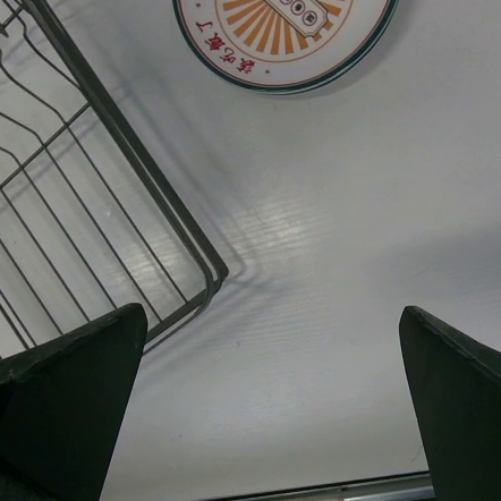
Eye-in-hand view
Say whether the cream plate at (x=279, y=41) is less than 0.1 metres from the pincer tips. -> no
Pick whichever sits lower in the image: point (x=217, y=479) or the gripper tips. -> point (x=217, y=479)
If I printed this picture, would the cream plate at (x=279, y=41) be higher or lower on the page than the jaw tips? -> higher
